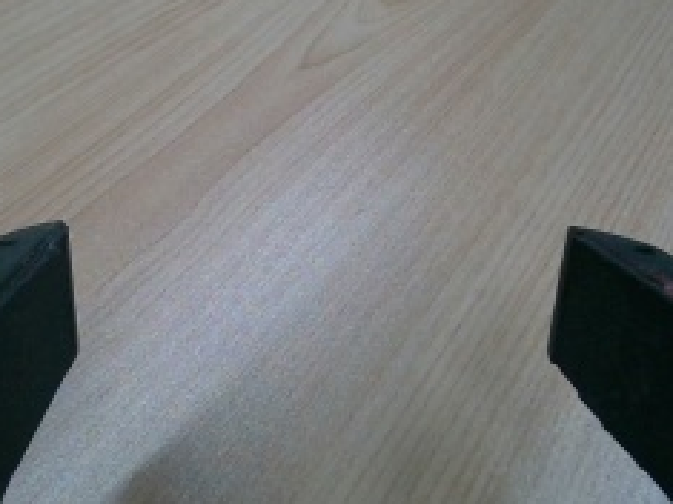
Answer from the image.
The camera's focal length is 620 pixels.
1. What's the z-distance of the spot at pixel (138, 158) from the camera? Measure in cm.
16.2 cm
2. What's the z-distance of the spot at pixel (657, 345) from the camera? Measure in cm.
8.0 cm
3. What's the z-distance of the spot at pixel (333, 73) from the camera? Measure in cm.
18.9 cm
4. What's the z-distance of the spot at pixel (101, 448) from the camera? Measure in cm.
11.5 cm
